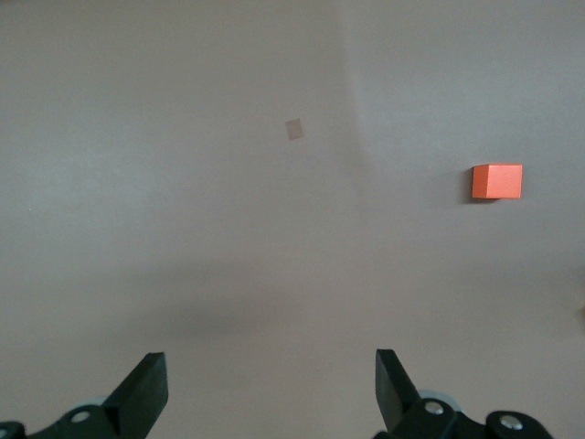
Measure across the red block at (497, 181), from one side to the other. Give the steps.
Physical size: about 4.9 cm
Edges: (497, 163), (497, 198)
Apparent size = 198 - 163 = 35 px
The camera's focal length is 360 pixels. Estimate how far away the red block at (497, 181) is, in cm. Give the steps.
Depth = focal length * physical size / apparent size = 360 * 4.9 / 35 = 50.4 cm
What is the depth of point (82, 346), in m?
0.603
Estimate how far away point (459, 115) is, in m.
0.539
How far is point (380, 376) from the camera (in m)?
0.144
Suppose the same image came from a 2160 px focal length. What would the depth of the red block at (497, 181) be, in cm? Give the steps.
Depth = focal length * physical size / apparent size = 2160 * 4.9 / 35 = 302.4 cm
